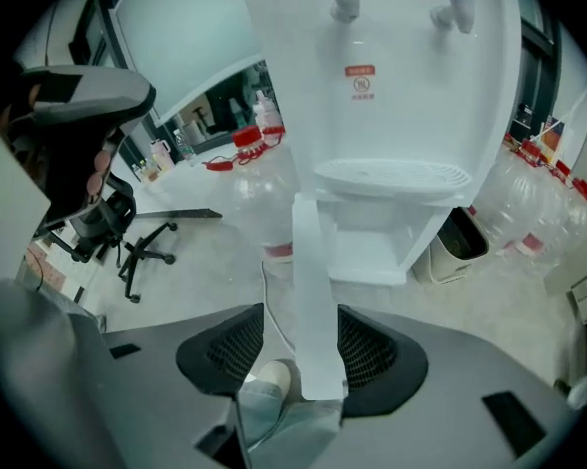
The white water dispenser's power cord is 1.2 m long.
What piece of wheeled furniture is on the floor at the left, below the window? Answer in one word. Chair
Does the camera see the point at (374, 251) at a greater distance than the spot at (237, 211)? Yes
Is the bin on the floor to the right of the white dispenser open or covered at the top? Open at the top
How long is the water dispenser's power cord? 1.2 m
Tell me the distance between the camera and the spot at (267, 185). 308 mm
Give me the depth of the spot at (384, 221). 478 mm
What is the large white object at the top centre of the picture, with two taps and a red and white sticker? It is a water dispenser.
